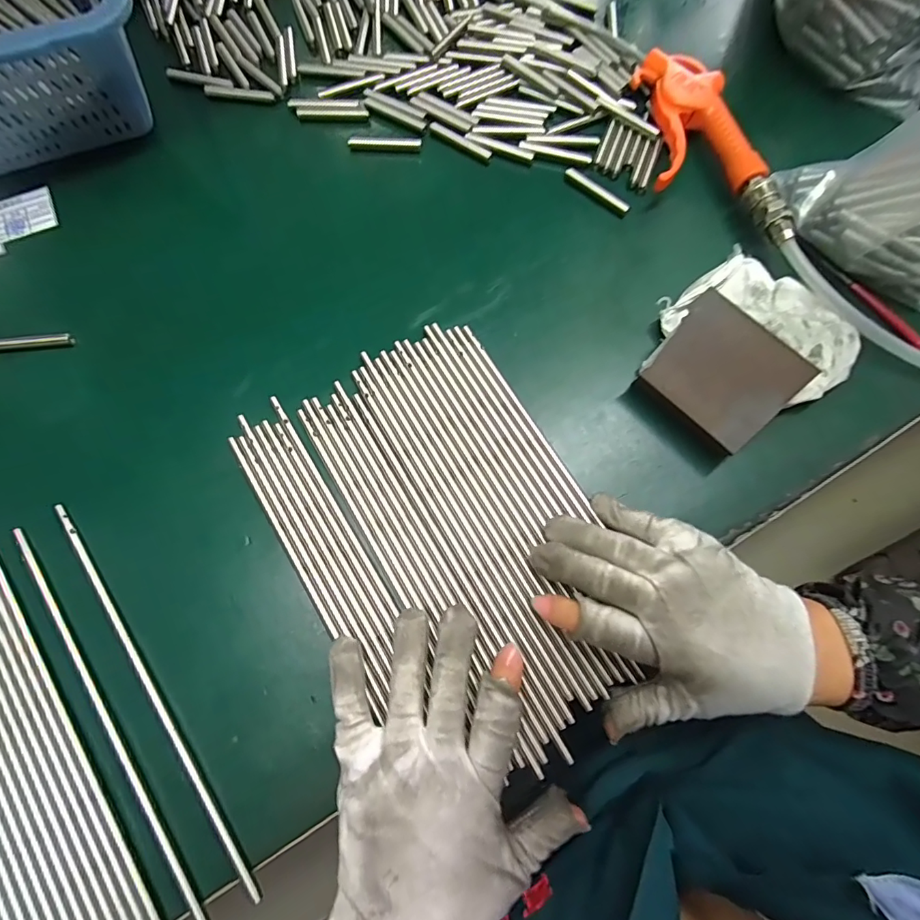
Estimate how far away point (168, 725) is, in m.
0.265
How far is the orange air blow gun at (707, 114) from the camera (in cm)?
35.3
